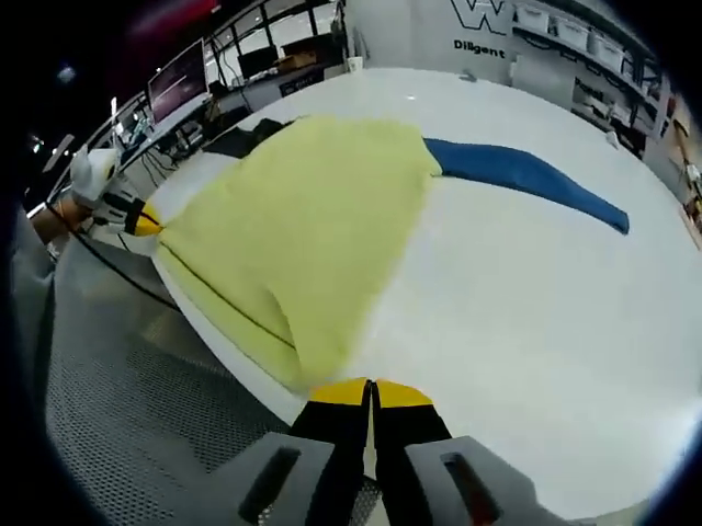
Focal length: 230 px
[request] Which is farther out, the blue strip at 527,175 or point 180,225?
[reply] Point 180,225
[request] Which is farther out, point 383,194 or the white desk at 548,329?
[reply] Point 383,194
[request] Which is farther out, point 402,273 or point 330,163?
[reply] Point 330,163
[request] Which is farther out, point 487,127 or point 299,285?
[reply] Point 487,127
[request] Say the depth of point 370,143. In cm, please.
[reply] Around 27.9 cm
